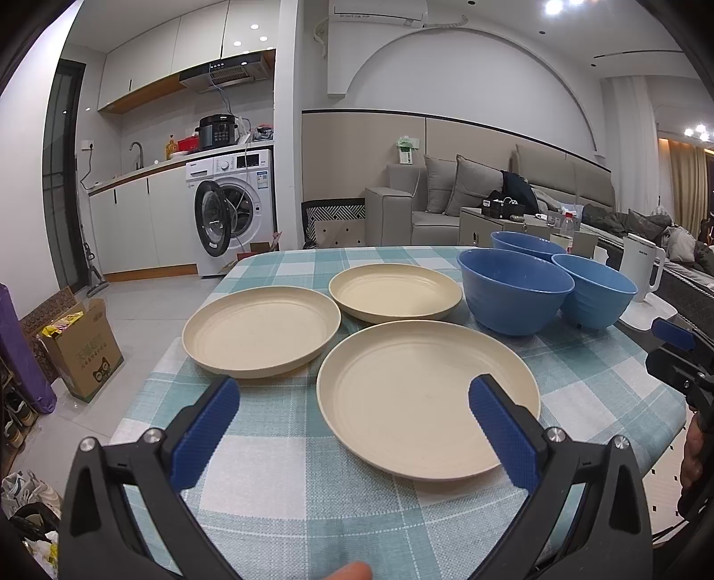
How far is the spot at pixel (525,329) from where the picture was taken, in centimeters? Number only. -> 28.3
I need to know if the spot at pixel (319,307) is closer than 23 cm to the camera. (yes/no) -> no
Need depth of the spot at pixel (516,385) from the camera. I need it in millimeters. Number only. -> 217
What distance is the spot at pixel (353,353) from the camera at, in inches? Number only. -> 10.8
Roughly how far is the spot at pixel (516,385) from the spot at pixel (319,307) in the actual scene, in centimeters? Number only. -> 26.1
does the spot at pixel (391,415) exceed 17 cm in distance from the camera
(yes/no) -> yes
